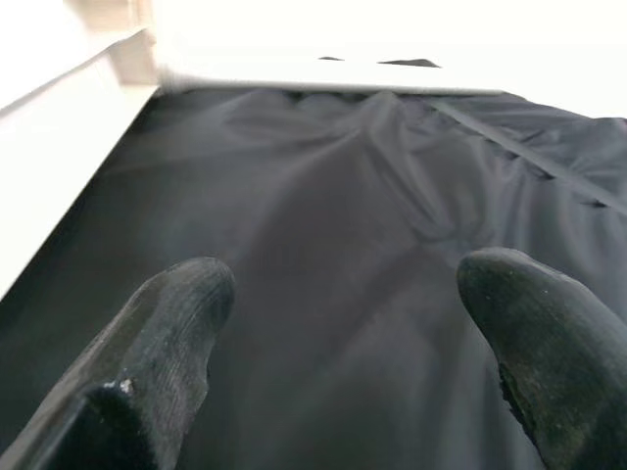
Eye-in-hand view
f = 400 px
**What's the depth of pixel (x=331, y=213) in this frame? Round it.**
22 centimetres

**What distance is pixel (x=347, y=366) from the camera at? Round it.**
14 centimetres

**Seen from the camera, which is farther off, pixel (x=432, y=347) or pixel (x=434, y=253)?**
Pixel (x=434, y=253)

